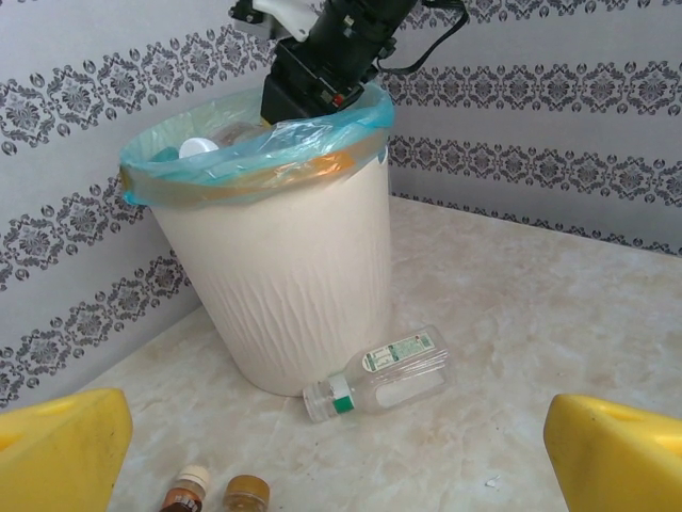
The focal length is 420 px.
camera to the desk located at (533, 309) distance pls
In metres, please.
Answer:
0.543m
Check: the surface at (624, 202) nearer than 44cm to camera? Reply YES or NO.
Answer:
NO
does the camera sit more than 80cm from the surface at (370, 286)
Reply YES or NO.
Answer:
NO
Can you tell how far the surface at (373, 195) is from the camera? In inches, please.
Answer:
14.8in
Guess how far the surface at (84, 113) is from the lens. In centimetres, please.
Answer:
50.5cm
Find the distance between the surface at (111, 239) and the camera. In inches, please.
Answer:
22.2in
